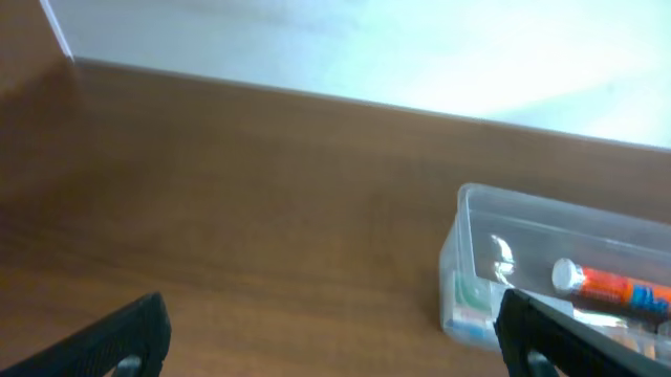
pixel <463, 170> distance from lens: 21 in
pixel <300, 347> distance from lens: 12 in
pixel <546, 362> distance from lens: 3 in
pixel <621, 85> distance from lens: 22 in
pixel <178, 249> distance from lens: 14 in
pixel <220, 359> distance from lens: 12 in
